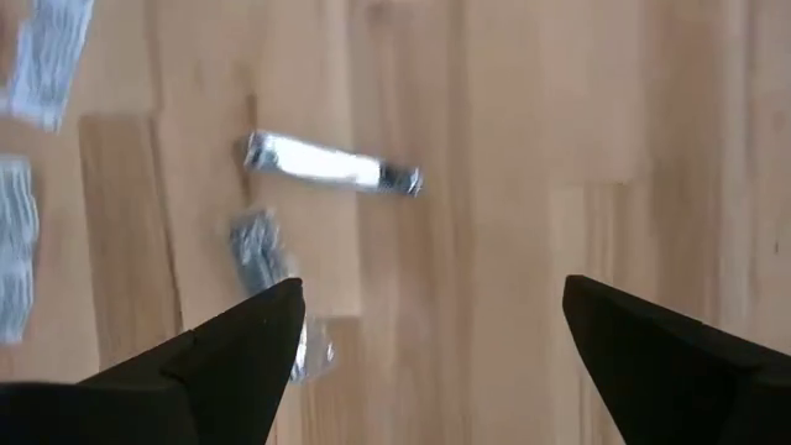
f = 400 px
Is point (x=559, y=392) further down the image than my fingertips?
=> yep
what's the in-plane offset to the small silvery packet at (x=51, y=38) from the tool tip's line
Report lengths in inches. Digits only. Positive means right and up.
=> [-7.0, 2.8]
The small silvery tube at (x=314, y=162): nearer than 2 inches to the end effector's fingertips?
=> nope
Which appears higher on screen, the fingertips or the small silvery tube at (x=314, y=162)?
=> the small silvery tube at (x=314, y=162)
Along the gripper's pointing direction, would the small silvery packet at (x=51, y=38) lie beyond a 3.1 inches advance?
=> yep
